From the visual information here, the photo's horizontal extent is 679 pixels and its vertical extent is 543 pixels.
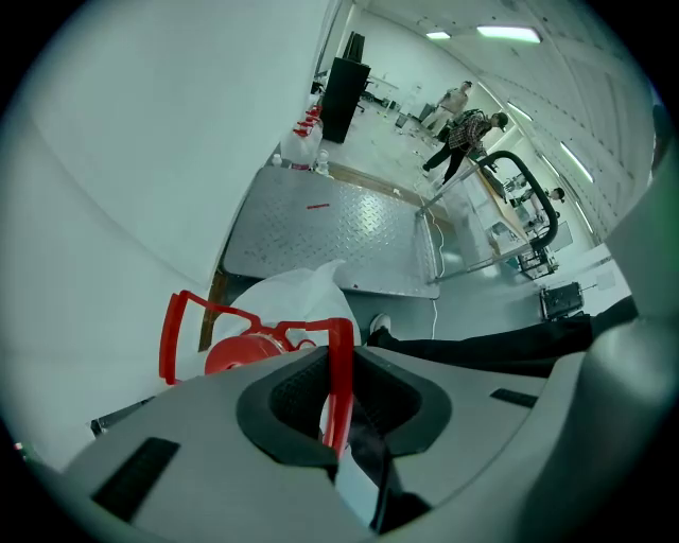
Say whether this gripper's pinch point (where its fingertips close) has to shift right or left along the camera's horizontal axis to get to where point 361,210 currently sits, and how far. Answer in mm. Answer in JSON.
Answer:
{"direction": "right", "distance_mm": 129}

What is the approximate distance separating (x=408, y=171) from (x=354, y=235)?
220.9 cm

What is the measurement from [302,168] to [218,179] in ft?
3.153

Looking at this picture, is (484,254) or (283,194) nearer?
(484,254)

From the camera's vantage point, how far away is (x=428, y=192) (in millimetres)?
2081

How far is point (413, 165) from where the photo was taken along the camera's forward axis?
227.9cm

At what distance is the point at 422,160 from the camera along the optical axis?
2.526 m

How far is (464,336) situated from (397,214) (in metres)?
1.093

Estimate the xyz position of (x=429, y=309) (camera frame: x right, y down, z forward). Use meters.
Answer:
(0.640, 0.268, 1.002)

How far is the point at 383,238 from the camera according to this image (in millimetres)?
832

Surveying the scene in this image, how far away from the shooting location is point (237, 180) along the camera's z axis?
593 mm

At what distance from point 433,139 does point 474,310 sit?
16.691ft

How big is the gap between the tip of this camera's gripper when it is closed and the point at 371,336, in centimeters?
78.5

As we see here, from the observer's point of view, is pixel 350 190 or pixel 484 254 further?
pixel 350 190

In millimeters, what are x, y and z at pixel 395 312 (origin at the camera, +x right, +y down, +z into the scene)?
(354, 254, 919)

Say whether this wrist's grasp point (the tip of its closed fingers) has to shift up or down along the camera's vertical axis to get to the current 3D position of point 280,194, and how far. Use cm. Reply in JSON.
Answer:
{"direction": "up", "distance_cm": 43.8}

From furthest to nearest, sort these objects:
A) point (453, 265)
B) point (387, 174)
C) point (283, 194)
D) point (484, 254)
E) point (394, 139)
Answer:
point (394, 139), point (387, 174), point (453, 265), point (283, 194), point (484, 254)

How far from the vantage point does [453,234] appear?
1473mm

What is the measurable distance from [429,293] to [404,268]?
0.673 ft

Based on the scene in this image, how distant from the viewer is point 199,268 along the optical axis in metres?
0.477

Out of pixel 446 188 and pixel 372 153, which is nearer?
pixel 446 188

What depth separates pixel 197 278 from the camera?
47.3 centimetres

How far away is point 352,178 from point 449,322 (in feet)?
5.124

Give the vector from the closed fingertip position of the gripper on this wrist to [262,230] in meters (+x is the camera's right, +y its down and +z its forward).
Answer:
(-0.333, -0.229, 0.548)

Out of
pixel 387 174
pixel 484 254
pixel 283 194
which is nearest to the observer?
pixel 484 254

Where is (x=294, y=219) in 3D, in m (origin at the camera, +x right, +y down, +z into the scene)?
(-0.198, -0.242, 0.720)

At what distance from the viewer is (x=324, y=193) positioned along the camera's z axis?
2.692 feet
